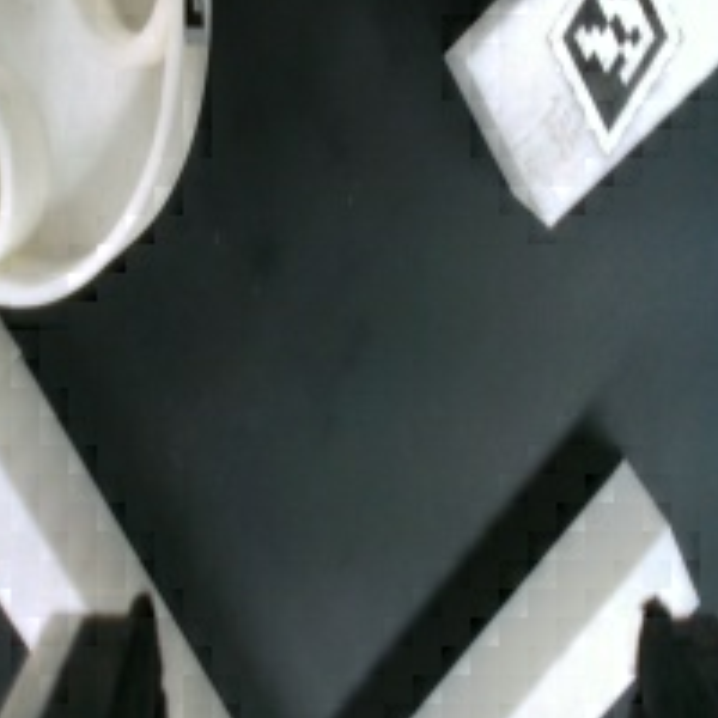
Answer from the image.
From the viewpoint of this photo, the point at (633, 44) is 14.8 cm away.
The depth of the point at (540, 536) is 21.0 cm.
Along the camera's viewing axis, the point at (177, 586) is 21.0 cm out.
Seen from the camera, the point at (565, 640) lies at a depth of 18.6 cm.
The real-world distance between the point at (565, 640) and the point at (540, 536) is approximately 2.8 cm.
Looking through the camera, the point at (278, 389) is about 19.8 cm away.
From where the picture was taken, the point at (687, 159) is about 18.9 cm away.
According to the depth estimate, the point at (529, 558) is 21.2 cm from the camera.
